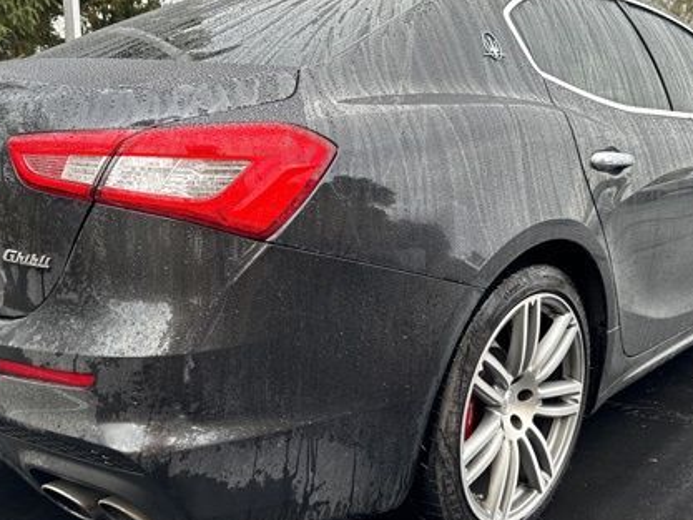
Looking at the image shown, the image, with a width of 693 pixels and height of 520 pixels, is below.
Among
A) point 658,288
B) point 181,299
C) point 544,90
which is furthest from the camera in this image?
point 658,288

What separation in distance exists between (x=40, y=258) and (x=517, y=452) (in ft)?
4.31

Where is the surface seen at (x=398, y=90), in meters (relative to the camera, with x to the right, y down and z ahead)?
(0.12, -0.40, 1.92)

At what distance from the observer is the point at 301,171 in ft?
5.31

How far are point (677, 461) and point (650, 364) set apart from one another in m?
0.33

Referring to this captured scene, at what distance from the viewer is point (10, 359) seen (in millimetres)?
1648

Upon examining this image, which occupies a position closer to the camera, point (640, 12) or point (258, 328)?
point (258, 328)

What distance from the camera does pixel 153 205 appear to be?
1.56 m

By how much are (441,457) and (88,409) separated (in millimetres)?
835

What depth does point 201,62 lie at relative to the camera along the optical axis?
1.97 m

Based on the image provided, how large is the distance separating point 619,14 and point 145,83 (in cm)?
191

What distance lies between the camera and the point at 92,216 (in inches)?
62.7

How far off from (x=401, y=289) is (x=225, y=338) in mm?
412

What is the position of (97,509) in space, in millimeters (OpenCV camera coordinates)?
(-535, 535, 1759)

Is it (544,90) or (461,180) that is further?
(544,90)

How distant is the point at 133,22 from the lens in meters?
2.72

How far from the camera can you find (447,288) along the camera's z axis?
185 centimetres

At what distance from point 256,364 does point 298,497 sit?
335 mm

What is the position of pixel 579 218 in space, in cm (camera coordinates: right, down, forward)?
(63, -11, 223)

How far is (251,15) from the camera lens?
231 cm

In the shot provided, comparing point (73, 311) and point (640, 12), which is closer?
point (73, 311)

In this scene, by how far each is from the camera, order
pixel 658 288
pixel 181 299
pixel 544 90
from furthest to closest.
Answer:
pixel 658 288
pixel 544 90
pixel 181 299

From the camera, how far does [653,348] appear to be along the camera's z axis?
281cm
